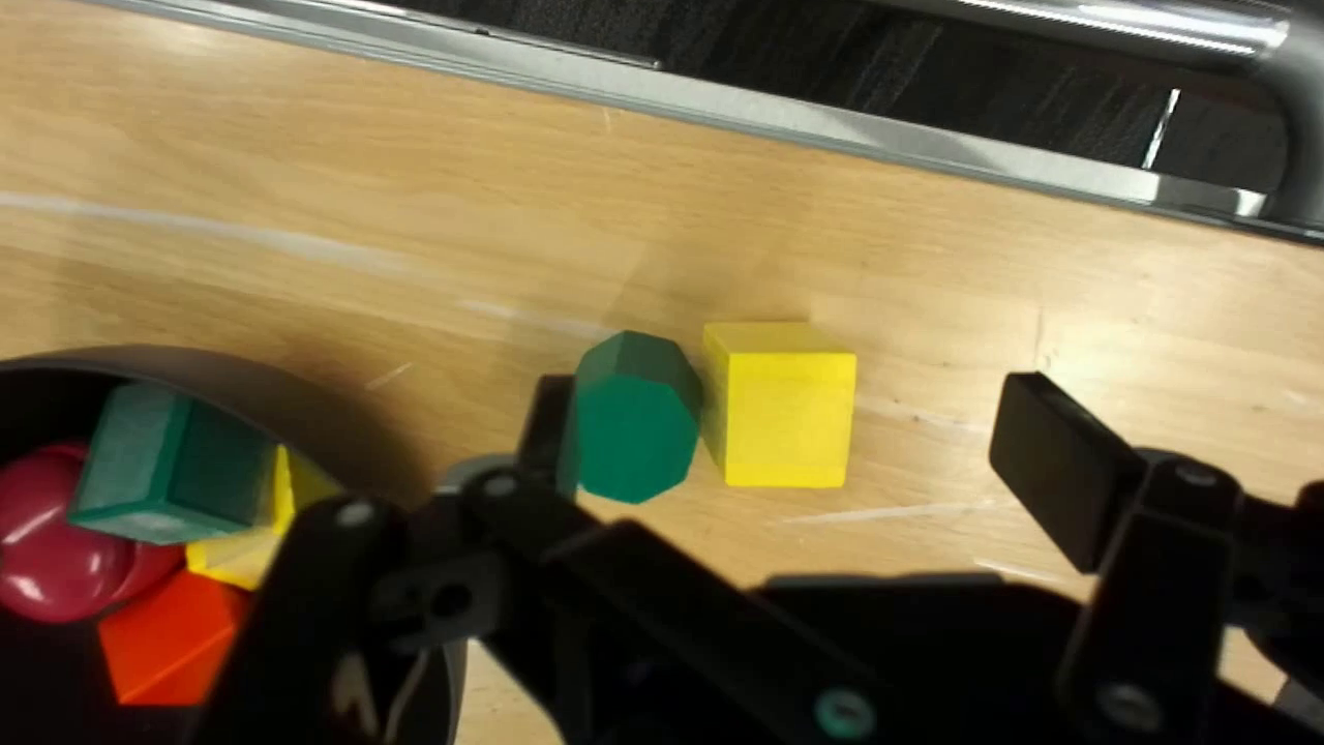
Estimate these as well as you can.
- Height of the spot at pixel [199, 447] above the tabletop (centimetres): 4.7
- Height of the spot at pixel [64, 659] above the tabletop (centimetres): 3.2
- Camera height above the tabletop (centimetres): 21.9
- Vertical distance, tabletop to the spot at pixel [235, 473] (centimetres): 4.3
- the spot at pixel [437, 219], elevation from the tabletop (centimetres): 0.0
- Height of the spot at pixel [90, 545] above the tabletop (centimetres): 5.3
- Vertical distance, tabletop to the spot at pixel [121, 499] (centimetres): 6.3
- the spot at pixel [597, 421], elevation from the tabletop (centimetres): 3.9
